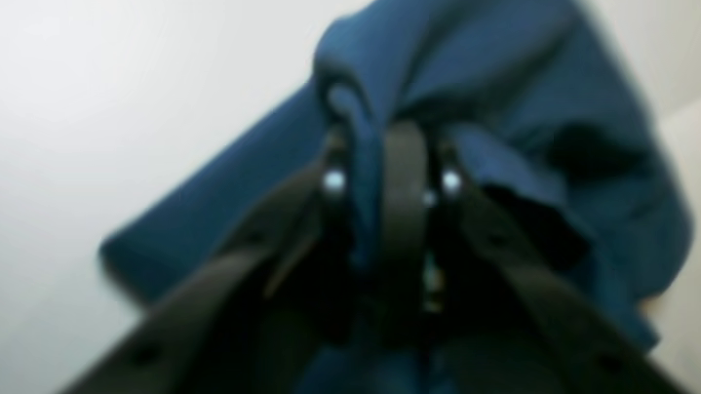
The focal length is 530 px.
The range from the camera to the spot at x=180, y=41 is 0.21 m.
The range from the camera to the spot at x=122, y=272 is 0.18 m.
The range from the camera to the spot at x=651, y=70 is 0.32 m.
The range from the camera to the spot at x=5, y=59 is 0.19 m.
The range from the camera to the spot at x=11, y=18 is 0.19 m.
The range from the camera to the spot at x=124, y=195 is 0.19 m.
